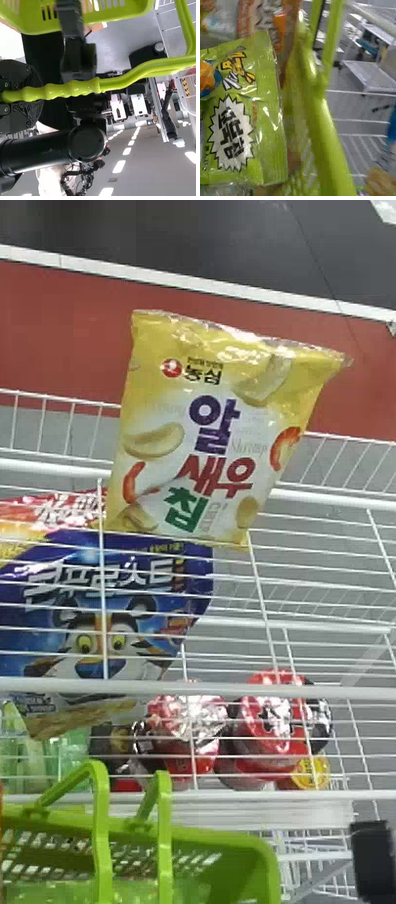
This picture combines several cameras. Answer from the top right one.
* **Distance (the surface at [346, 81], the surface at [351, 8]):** 200.6 centimetres
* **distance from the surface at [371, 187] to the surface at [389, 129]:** 10.6 centimetres
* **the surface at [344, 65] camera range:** 249.9 centimetres
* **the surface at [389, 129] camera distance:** 41.6 centimetres
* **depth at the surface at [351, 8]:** 34.5 centimetres
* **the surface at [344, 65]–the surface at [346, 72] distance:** 9.5 centimetres
